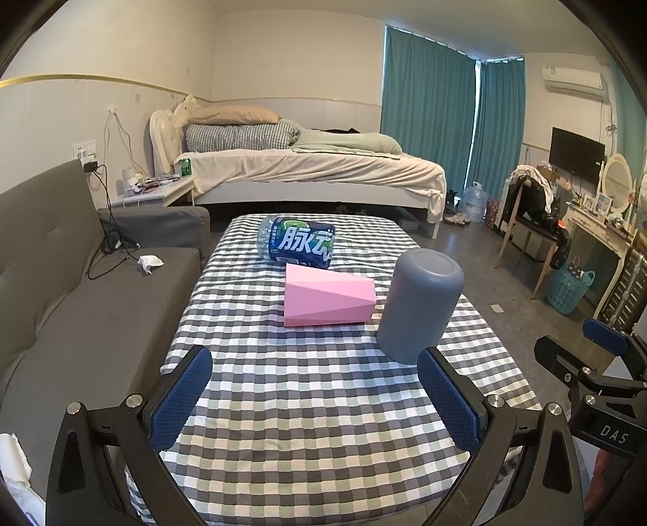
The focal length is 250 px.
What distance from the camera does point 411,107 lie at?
8.533 feet

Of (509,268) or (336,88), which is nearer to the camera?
(509,268)

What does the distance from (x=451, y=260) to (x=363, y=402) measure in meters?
0.155

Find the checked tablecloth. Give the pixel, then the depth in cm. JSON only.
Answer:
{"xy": [307, 404], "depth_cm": 19.2}

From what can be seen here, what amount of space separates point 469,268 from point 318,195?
3.858 feet

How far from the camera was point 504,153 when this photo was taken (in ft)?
7.787

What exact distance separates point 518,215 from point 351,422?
1.924 metres

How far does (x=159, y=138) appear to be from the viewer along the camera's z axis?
1231 mm

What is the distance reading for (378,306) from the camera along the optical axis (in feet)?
1.021

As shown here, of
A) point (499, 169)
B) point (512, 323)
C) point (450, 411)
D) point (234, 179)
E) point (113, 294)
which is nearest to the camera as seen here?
point (450, 411)

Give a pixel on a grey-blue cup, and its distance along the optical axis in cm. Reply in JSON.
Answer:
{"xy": [420, 305], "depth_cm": 19.8}

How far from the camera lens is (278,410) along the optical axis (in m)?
0.185

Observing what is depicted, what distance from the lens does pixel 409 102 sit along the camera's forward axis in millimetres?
2563

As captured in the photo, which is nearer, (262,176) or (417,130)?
(262,176)

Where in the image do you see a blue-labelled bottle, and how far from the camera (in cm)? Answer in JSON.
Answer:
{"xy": [299, 241], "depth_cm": 35.1}

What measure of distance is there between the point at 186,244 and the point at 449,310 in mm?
940

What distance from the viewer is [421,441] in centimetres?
15.9

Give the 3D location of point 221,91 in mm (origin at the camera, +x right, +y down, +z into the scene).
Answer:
(-1119, -2246, 2237)

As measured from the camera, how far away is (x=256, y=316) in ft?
0.926

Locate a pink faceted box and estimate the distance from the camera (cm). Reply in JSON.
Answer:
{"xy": [327, 297], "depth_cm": 24.8}

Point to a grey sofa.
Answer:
[81, 307]

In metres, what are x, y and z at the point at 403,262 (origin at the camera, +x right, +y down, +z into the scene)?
(0.079, -0.013, 0.209)
